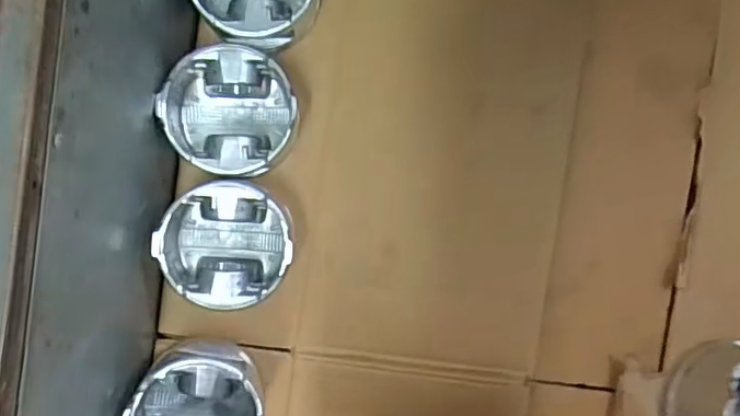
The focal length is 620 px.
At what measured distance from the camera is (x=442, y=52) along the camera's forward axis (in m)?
0.600

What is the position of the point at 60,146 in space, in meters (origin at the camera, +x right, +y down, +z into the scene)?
(-0.153, -0.031, 0.307)

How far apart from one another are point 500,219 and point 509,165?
5.3 centimetres

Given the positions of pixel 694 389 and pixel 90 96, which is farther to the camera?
pixel 694 389

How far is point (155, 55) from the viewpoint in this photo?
0.456 m

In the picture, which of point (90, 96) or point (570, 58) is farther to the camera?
point (570, 58)

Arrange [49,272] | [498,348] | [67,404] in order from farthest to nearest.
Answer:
1. [498,348]
2. [67,404]
3. [49,272]

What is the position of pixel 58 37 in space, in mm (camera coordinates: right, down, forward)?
(-144, -79, 288)

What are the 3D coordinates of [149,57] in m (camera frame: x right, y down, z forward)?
(-0.157, -0.107, 0.443)

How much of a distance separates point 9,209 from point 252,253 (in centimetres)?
26.4

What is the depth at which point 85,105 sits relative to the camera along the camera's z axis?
12.99 inches

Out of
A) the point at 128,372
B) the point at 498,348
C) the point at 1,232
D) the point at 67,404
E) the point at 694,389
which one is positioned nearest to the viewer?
the point at 1,232

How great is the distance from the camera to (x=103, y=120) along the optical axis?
363 millimetres

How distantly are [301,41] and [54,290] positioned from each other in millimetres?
321

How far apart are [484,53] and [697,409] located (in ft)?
1.183

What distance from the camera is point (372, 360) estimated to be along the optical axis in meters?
0.595

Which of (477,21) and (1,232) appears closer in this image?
(1,232)

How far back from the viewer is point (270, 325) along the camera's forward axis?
569 millimetres

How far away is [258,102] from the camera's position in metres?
0.526

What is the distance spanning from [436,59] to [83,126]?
1.170ft

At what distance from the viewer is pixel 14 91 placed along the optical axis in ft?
0.904

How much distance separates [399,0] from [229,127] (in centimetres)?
20.2

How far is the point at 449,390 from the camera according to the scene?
1.968ft
